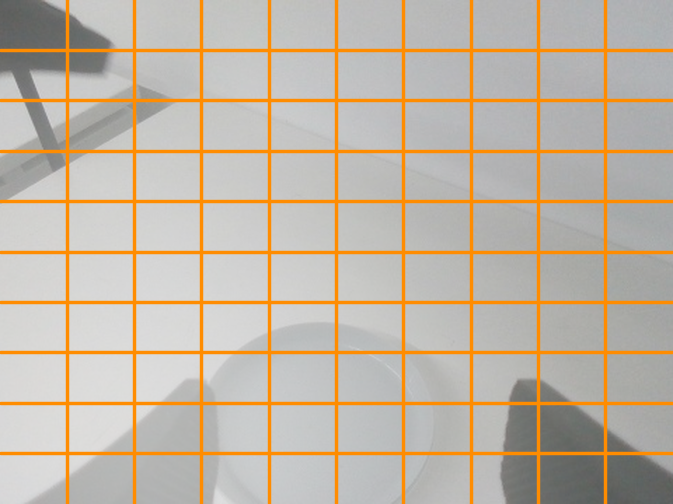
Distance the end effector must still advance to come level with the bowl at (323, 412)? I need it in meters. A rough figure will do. 0.35 m
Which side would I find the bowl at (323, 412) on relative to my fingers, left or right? Left
